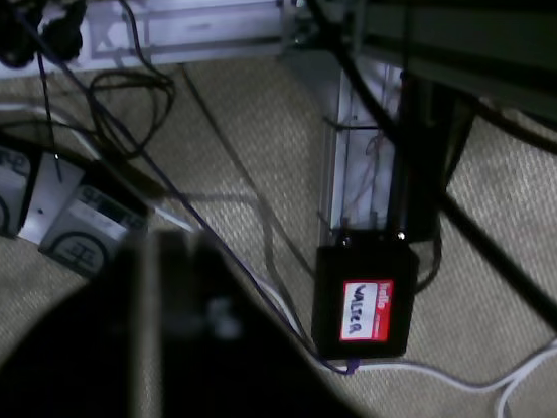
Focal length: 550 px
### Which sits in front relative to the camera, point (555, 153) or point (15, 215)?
Point (15, 215).

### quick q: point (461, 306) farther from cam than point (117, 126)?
Yes.

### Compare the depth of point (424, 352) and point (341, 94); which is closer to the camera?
Point (341, 94).

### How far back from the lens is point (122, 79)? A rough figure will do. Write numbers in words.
Fifty-seven centimetres.

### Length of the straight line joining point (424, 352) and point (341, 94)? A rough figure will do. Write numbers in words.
Forty-one centimetres.

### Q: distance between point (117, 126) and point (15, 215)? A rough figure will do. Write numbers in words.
Fifteen centimetres.

